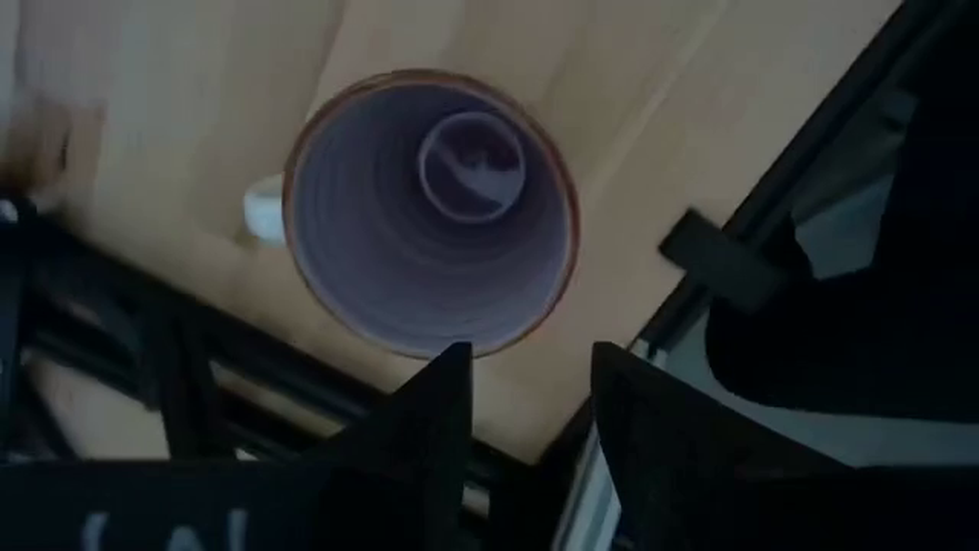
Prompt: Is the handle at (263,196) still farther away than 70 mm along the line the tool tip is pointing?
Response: Yes

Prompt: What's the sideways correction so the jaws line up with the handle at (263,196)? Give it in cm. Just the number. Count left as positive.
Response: +12.3

